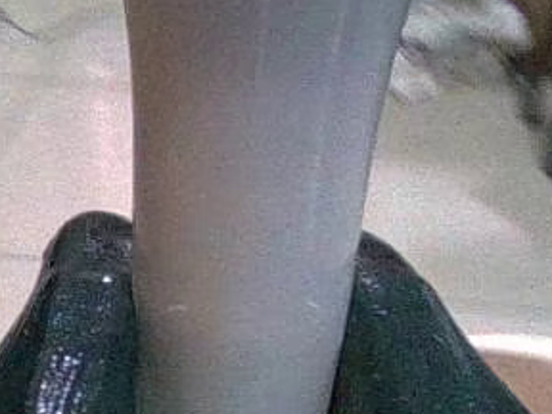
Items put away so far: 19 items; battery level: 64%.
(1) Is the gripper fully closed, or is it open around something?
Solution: Partly open, around a pale object
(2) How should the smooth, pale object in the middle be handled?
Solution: Grip it firmly so it doesn't slip.
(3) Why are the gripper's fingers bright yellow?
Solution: They aren't yellow; the fingers are dark, close to black with a greenish tint.
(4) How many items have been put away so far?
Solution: So far, 19 items have been put away.
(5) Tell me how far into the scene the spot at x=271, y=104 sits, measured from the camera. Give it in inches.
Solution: 2.3 inches.
